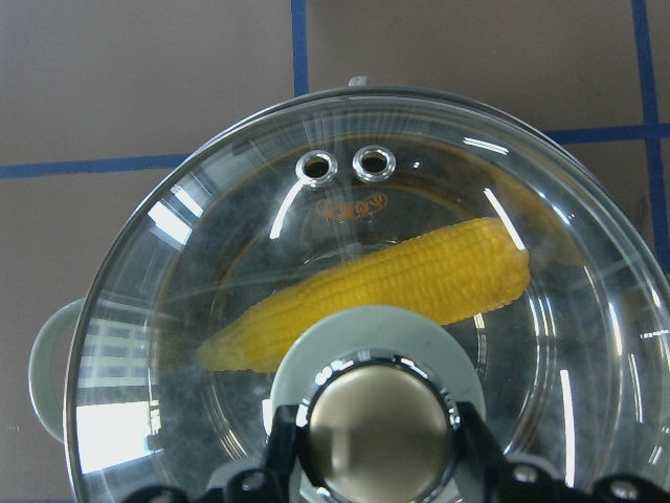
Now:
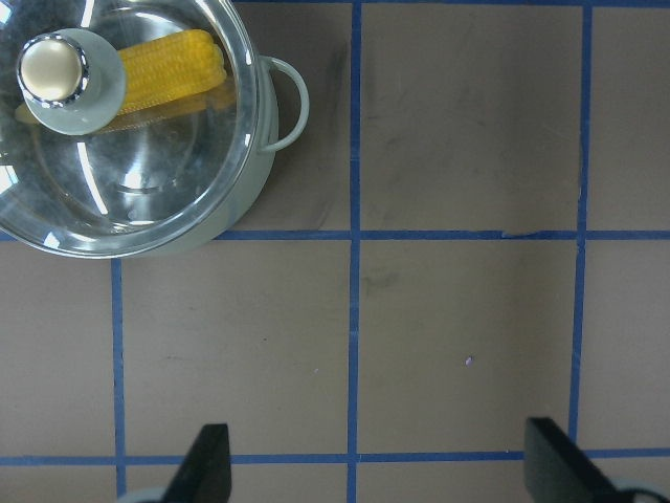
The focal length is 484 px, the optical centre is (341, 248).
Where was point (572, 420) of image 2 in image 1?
out of view
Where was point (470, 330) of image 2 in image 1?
out of view
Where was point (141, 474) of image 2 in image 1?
out of view
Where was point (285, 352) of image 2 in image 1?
out of view
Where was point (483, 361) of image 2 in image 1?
out of view
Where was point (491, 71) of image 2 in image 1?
out of view
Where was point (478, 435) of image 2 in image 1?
out of view
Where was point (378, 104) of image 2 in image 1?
out of view
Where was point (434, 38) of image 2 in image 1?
out of view
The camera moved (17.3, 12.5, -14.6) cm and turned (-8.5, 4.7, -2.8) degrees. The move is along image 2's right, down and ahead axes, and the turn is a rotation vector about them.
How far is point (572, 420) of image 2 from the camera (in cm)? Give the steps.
Same point in image 1: out of view, so can't triangulate
Depth: about 51.3 cm
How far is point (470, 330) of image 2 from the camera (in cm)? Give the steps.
Same point in image 1: out of view, so can't triangulate
Depth: about 50.4 cm
